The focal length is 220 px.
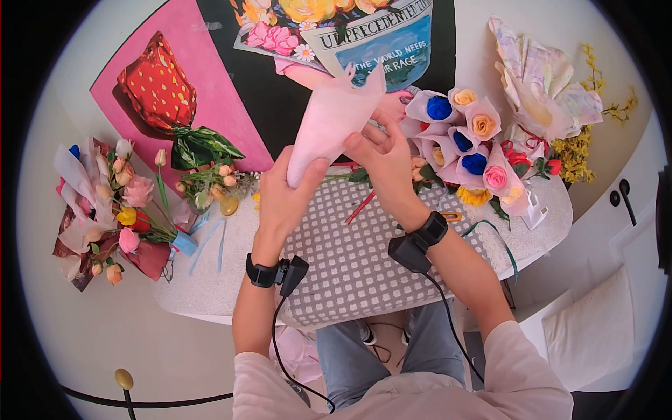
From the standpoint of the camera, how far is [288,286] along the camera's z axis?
32.7 centimetres

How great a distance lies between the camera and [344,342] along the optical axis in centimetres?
57.8

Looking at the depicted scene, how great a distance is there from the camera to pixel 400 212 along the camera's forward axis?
0.941 feet

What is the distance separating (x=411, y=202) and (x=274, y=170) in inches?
7.23

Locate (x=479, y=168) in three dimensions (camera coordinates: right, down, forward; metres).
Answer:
(0.285, -0.108, 0.381)

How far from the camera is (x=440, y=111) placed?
1.222ft

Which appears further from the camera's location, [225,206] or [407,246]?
[225,206]

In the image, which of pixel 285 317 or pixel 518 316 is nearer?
pixel 285 317

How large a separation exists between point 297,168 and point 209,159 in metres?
0.422

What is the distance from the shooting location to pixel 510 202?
1.202 feet

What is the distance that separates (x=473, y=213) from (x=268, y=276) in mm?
417

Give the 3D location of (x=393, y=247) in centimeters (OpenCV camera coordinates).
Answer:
(6.6, 3.7, 28.6)

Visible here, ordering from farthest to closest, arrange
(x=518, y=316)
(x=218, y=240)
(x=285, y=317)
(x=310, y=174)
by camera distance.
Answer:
(x=518, y=316)
(x=218, y=240)
(x=285, y=317)
(x=310, y=174)

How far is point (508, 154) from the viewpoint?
0.414 metres

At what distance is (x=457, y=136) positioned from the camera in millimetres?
395

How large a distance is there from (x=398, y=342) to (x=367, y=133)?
1.028 metres

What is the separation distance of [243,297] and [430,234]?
0.988ft

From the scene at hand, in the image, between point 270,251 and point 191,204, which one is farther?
point 191,204

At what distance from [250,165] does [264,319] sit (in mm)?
416

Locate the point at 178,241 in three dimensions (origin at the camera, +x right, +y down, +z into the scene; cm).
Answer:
(-43.0, 5.6, 43.5)

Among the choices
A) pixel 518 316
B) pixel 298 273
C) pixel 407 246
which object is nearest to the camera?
pixel 407 246

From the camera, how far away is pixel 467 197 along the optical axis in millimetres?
418

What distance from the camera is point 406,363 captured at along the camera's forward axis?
555mm
